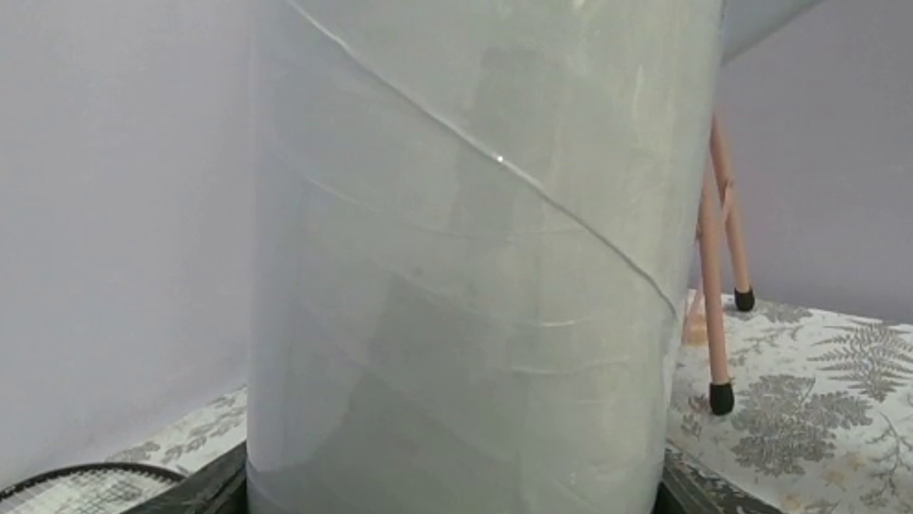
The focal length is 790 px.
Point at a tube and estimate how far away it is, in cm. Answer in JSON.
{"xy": [486, 30], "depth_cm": 7.9}
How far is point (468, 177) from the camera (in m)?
0.08
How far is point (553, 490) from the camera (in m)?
0.09
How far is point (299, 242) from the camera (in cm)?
8.9
